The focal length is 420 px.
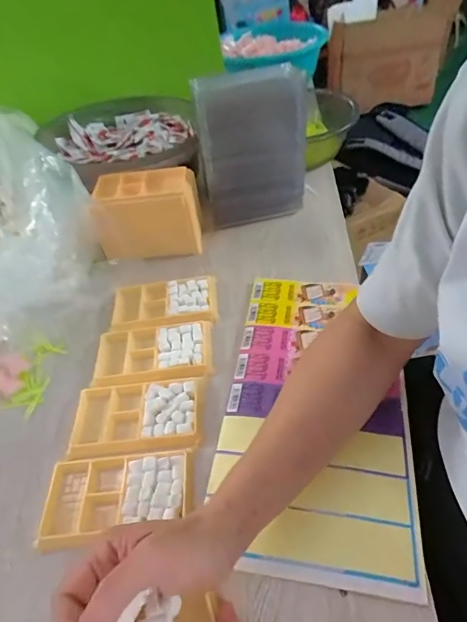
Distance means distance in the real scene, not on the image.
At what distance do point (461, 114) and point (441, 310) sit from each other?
11.9 centimetres

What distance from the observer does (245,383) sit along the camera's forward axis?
0.445 meters

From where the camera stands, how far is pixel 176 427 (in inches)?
16.37

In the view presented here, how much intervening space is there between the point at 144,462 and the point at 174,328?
6.61 inches

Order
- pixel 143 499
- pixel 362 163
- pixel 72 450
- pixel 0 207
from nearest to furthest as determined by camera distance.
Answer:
pixel 143 499 < pixel 72 450 < pixel 0 207 < pixel 362 163

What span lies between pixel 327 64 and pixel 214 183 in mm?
2275

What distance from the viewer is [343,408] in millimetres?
352

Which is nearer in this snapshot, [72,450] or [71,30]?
[72,450]

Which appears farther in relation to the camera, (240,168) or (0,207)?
(0,207)

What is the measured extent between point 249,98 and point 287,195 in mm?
143

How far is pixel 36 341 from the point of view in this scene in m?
0.524

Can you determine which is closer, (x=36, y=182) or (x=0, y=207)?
(x=36, y=182)

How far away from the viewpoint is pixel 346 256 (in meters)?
0.618

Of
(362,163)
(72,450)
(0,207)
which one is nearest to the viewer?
(72,450)

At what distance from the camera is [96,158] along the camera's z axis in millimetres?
756

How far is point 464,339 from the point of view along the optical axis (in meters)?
0.263

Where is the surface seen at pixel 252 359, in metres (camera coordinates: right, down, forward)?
(0.021, 0.053, 0.465)

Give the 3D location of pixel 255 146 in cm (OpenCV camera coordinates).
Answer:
(3.0, -23.0, 59.1)

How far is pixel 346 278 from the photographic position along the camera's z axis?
0.629 meters

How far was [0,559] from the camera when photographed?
0.362 m

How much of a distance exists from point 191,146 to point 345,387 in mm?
478

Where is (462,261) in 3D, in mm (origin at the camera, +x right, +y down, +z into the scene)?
(138, -30, 256)

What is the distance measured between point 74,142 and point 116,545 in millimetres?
712
